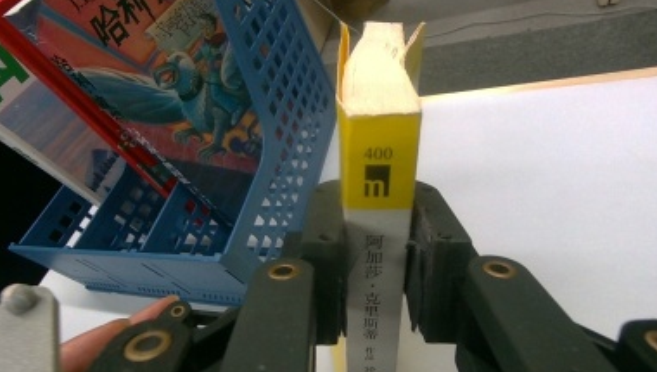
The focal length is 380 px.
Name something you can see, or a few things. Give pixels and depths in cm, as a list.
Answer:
- blue file rack (291,142): 35.0 cm
- yellow book (377,142): 7.6 cm

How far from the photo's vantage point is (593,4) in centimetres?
138.9

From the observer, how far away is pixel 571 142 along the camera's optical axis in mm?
318

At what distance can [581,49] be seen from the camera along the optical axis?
4.206 ft

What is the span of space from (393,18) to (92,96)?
1786 mm

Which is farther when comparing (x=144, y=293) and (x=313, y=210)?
(x=144, y=293)

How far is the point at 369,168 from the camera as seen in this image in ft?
0.26

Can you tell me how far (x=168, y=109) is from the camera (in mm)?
300

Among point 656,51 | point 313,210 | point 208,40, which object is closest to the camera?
point 313,210

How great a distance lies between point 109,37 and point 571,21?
1623 millimetres

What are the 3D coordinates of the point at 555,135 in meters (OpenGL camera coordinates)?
(0.202, 0.045, -0.328)

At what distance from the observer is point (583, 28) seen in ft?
4.38

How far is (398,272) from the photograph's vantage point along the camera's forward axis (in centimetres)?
9.0

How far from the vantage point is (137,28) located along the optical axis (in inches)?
10.79

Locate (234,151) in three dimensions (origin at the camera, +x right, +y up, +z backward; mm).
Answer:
(-91, 34, -367)

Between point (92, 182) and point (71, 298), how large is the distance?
0.520ft

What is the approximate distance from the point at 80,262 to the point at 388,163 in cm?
35.2

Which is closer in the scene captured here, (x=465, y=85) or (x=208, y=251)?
(x=208, y=251)
